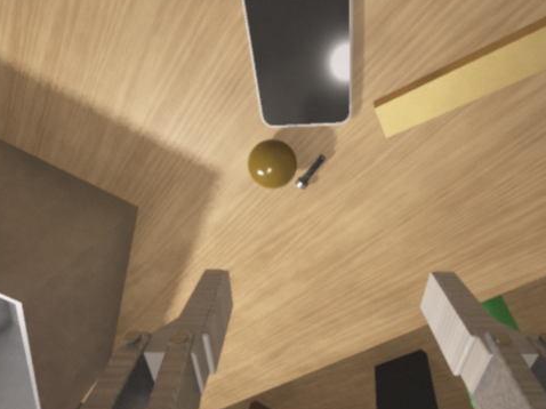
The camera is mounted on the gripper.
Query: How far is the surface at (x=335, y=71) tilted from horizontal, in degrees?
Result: 0°
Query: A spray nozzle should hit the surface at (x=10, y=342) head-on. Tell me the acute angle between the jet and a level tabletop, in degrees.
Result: 0°
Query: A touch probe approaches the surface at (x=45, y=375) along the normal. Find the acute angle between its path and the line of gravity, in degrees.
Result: 90°
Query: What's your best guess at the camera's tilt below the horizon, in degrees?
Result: 55°
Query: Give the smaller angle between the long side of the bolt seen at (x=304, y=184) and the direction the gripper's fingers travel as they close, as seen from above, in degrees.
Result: 57°
